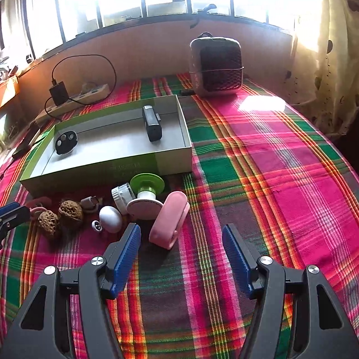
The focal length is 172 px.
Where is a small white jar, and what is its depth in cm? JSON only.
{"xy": [123, 195], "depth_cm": 14.8}
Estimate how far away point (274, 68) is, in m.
0.474
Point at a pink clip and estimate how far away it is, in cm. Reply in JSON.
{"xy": [170, 221], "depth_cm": 13.2}
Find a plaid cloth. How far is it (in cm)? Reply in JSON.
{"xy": [278, 169], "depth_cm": 18.5}
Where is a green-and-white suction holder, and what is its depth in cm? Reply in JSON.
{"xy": [146, 189], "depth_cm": 15.2}
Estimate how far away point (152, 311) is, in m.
0.105
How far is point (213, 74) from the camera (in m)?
0.281
